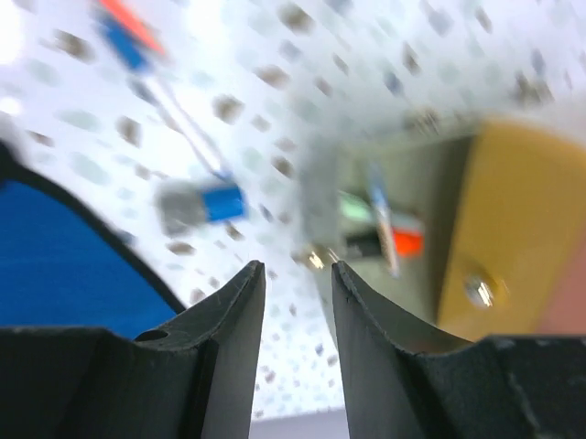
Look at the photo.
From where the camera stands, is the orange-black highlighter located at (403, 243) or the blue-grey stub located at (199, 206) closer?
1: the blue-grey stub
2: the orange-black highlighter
1
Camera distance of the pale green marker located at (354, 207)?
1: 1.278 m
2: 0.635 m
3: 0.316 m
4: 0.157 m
3
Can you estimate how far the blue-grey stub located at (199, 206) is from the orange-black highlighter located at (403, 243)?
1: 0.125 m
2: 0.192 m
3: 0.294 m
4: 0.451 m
2
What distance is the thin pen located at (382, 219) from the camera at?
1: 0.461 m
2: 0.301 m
2
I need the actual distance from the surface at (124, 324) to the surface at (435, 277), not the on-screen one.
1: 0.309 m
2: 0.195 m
1
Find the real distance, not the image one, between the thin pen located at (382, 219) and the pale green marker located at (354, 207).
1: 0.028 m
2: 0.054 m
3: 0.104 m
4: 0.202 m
1
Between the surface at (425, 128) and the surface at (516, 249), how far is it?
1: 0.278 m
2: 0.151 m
2
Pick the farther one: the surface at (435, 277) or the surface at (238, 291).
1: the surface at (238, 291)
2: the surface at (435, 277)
2
